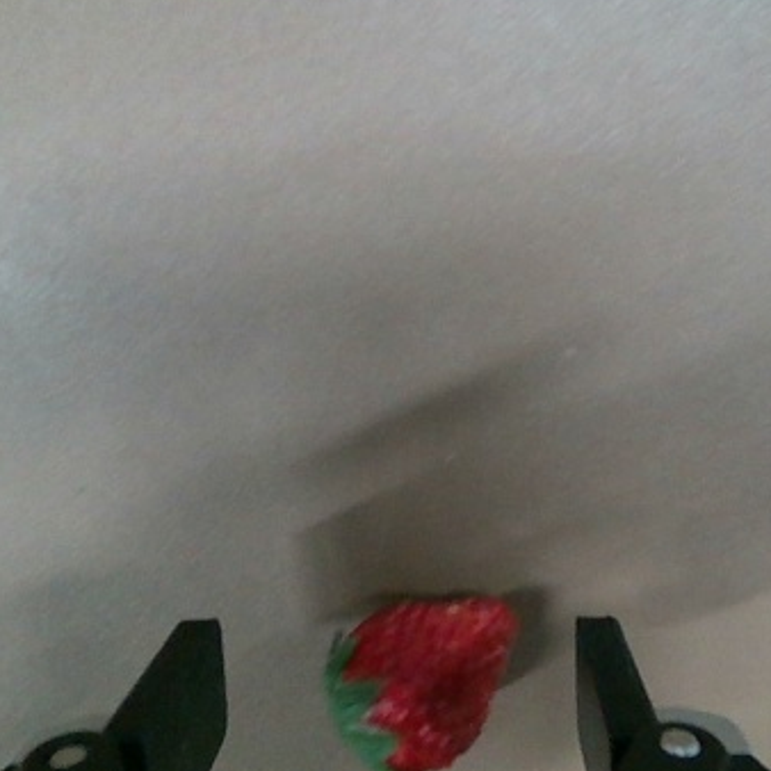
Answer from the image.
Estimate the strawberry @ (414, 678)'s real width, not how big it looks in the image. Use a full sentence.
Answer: For the strawberry @ (414, 678), the width is 38 mm.
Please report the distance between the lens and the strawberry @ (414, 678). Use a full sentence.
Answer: The depth of the strawberry @ (414, 678) is 154 mm.
